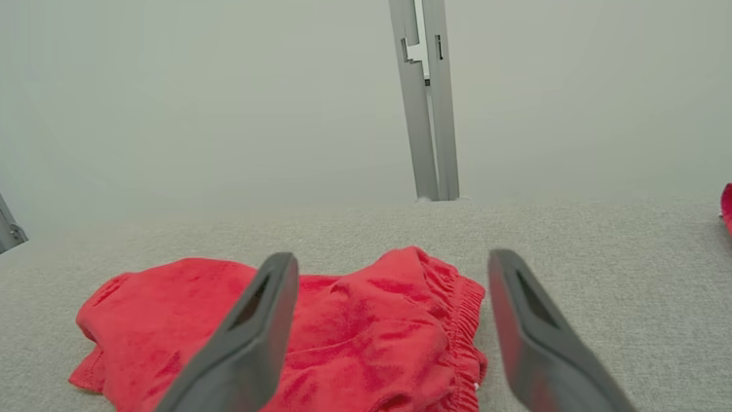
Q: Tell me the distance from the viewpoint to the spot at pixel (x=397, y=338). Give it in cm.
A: 20.7
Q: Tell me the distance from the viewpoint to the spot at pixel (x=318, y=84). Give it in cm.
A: 81.1
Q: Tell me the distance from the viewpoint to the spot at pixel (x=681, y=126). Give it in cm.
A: 67.6
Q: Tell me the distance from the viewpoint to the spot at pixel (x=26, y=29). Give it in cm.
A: 91.9
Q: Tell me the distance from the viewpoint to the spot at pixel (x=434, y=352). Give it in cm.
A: 20.4
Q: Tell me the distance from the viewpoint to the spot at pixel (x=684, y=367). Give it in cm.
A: 24.6
